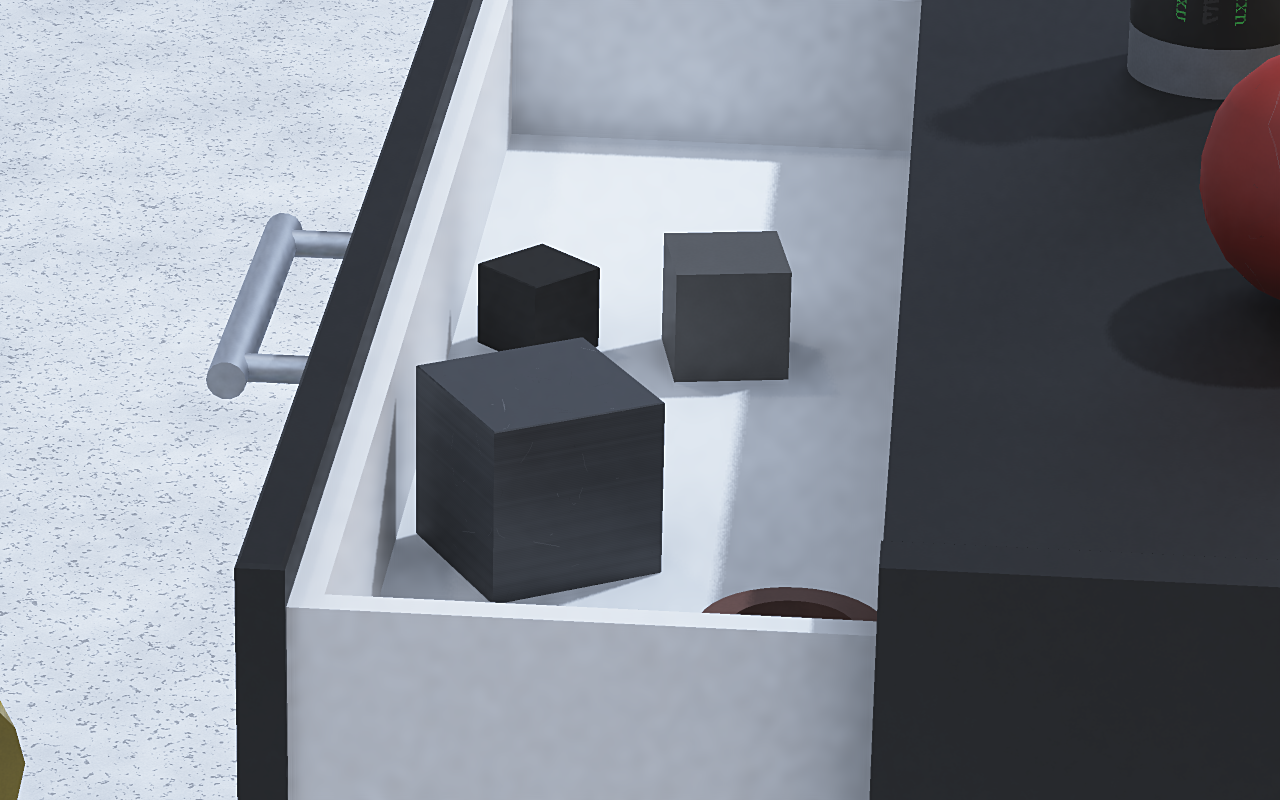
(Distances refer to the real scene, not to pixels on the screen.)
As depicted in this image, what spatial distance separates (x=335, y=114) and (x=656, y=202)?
1106 mm

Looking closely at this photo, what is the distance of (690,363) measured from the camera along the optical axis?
144.8cm

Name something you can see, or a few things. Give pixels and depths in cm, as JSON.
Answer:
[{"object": "block", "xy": [539, 469], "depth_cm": 130.1}]

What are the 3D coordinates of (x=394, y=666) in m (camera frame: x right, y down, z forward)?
(-0.058, 0.063, 1.193)

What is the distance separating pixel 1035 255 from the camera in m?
1.330

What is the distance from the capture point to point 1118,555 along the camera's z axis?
1.155m

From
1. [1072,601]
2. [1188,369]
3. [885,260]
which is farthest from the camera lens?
[885,260]

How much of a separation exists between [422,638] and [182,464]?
106.9cm

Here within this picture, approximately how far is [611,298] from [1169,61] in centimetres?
18.5

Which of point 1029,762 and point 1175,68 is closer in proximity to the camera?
point 1029,762

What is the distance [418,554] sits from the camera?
1.338 metres

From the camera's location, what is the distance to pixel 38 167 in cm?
259.1

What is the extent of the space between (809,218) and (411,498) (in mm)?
247

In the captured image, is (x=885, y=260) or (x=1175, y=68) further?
(x=885, y=260)

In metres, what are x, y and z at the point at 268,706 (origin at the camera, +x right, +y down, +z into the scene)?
(-0.088, 0.073, 1.197)

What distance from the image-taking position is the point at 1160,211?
4.468ft

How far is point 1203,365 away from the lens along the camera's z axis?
4.141 feet

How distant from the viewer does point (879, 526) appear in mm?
1361
